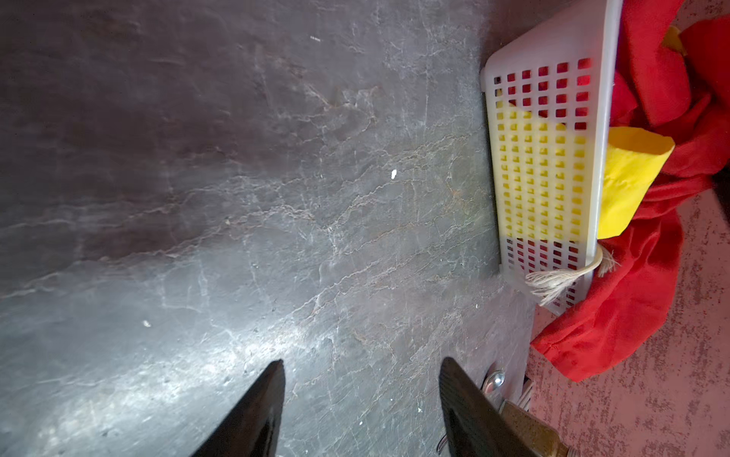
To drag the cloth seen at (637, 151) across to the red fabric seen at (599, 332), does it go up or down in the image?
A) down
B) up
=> A) down
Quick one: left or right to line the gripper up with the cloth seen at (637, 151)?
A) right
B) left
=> A) right
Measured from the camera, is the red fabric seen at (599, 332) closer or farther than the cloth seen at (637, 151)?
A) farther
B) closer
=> A) farther
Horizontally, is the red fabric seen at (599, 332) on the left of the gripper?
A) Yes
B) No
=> B) No
